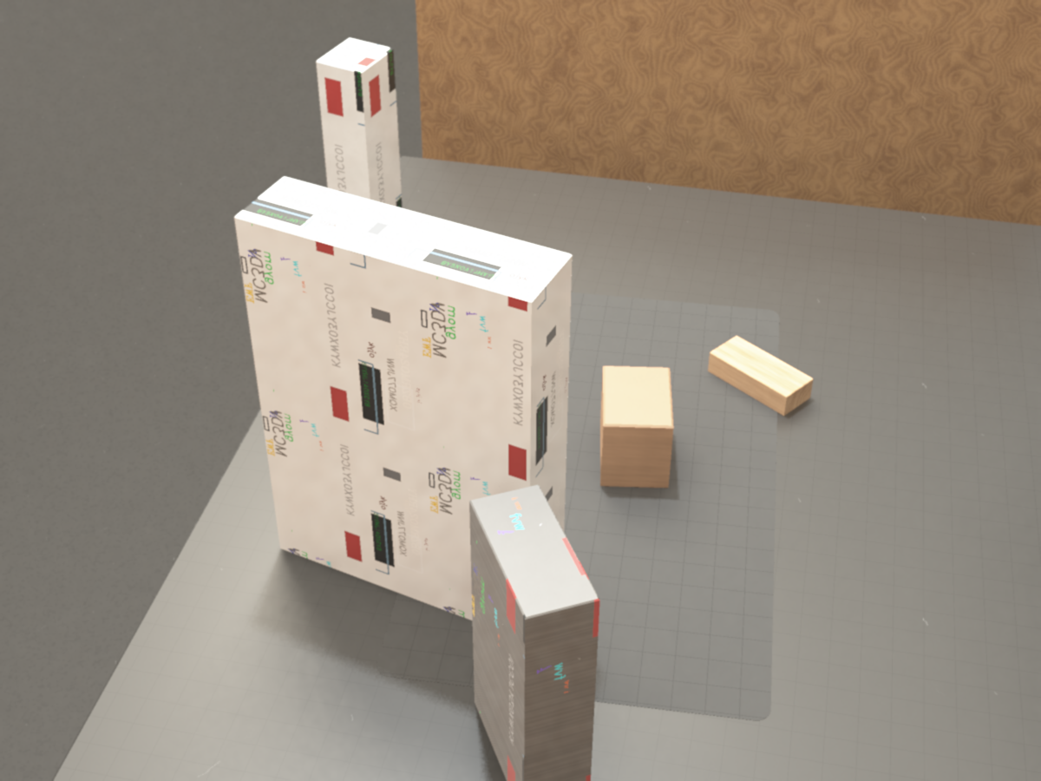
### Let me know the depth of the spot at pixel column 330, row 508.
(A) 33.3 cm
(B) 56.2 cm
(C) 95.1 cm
(C) 95.1 cm

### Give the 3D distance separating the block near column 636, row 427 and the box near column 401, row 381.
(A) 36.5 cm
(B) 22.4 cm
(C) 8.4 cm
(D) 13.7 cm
(B) 22.4 cm

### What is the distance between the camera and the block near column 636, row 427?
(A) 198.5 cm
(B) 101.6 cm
(B) 101.6 cm

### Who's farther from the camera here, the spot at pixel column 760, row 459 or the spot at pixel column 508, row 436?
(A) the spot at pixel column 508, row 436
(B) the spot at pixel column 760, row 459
(B) the spot at pixel column 760, row 459

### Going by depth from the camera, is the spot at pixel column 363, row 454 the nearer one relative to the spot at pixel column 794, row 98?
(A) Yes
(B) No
(A) Yes

